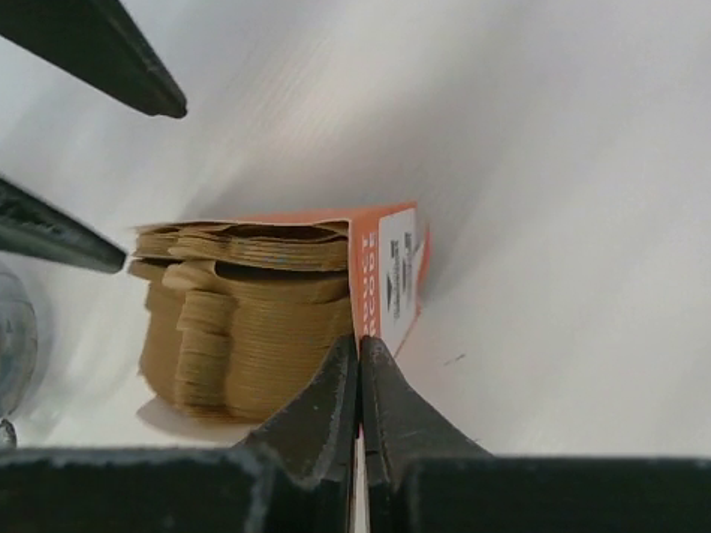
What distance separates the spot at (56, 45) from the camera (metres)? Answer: 0.151 m
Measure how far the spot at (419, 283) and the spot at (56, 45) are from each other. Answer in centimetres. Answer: 17.9 cm
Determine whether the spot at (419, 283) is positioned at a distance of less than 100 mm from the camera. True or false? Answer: false
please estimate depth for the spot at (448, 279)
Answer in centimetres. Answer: 28.0 cm
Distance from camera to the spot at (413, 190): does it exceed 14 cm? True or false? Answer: true
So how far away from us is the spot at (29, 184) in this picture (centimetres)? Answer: 33.4 cm
